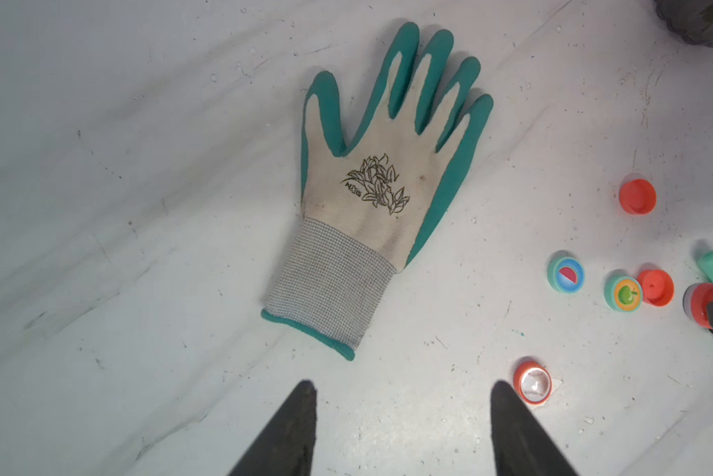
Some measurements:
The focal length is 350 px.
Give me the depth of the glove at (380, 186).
Roughly 9.8 inches.
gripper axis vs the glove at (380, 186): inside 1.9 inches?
Yes.
